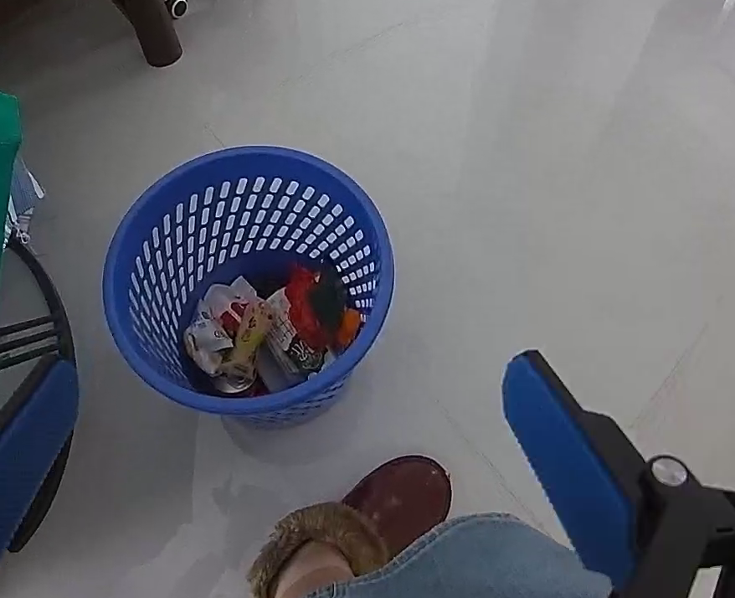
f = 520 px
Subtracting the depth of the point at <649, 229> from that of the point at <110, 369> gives -136 mm.
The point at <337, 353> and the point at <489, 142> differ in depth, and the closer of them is the point at <337, 353>.
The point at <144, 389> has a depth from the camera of 621 mm.
